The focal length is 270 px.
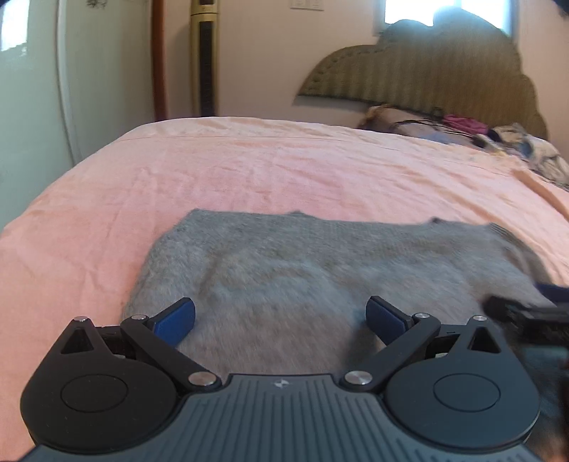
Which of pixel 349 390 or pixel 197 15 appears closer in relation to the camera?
pixel 349 390

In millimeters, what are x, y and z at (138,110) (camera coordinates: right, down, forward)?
(-689, -615, 1056)

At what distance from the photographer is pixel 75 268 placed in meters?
0.188

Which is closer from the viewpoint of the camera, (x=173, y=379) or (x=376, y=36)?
(x=173, y=379)

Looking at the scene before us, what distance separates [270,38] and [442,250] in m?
1.308

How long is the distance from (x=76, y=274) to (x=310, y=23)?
1402 mm

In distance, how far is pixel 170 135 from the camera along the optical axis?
48.1 cm

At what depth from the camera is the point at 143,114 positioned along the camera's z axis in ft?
3.642

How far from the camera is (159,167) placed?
1.160 feet

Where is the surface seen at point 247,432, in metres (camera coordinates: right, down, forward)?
(-0.007, 0.039, 0.043)

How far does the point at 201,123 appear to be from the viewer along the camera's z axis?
0.555 meters

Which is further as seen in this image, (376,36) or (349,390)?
(376,36)

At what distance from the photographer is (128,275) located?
0.192 meters

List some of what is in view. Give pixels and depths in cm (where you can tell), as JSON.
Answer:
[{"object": "pink bed sheet", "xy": [248, 170], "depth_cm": 35.5}, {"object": "grey knitted garment", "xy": [320, 269]}]

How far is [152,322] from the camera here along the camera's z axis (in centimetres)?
9.5

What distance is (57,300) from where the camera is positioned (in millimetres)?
158

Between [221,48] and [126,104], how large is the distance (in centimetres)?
53.3

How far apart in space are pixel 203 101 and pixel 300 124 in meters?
0.701
